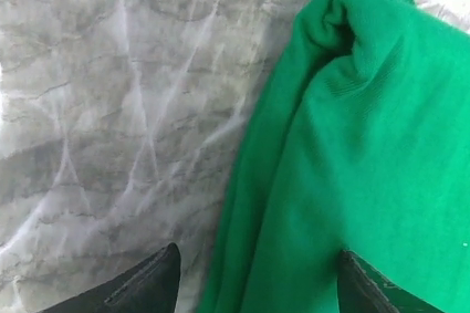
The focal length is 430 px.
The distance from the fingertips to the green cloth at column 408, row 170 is 63 mm.
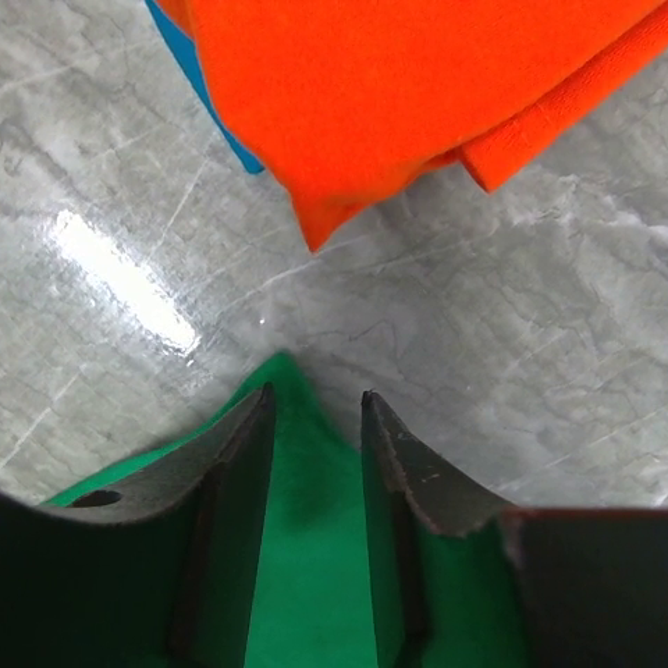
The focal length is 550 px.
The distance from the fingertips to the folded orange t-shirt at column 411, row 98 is 82 mm.
